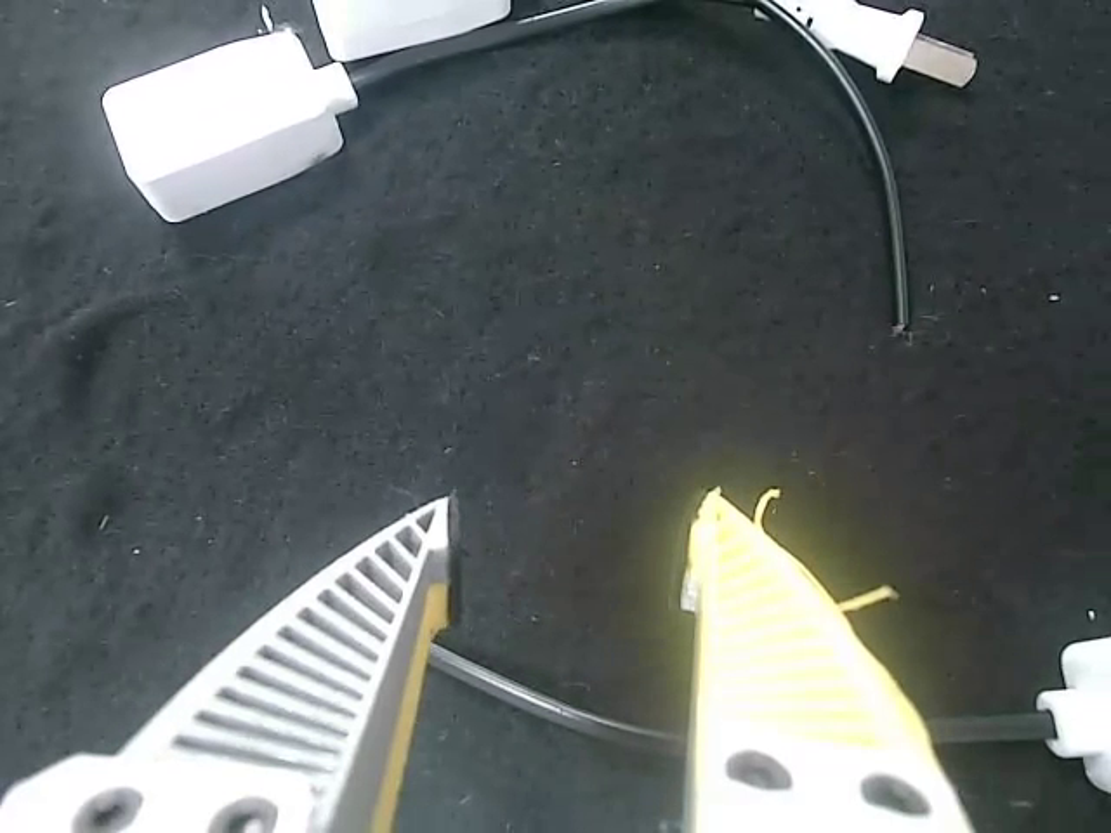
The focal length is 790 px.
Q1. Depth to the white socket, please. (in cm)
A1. Close to 18.2cm.

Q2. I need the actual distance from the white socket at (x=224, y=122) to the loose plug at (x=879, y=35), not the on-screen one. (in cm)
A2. About 15.2cm apart.

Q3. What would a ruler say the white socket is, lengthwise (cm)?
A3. 5.6cm end to end.

